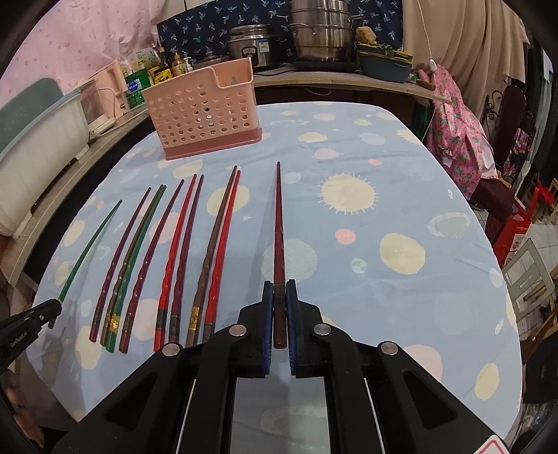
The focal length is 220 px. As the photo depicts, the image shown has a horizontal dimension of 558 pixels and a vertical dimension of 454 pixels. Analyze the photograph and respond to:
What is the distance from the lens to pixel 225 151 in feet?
1.072

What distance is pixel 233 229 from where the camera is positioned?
0.215 m

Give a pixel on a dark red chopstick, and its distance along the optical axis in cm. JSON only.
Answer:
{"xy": [278, 230], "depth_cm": 20.6}

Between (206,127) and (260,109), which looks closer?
(206,127)

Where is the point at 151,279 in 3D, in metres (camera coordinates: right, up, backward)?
(-0.129, -0.045, -0.186)

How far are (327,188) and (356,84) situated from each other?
588 mm

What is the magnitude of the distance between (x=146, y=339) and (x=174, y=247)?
0.324 ft

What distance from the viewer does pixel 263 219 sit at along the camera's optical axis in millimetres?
220

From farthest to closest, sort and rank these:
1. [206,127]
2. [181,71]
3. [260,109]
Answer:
[181,71] → [260,109] → [206,127]

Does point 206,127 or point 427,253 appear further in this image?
point 206,127

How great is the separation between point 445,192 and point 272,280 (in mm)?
245

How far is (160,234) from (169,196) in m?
0.071

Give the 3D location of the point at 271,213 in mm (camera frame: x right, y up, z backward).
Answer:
(-9, 22, -224)

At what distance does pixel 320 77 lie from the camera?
59.5cm

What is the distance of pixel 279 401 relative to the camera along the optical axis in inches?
4.47

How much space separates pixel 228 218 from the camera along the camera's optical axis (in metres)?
0.223

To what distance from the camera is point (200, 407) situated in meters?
0.037

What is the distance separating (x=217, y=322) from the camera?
0.156 m
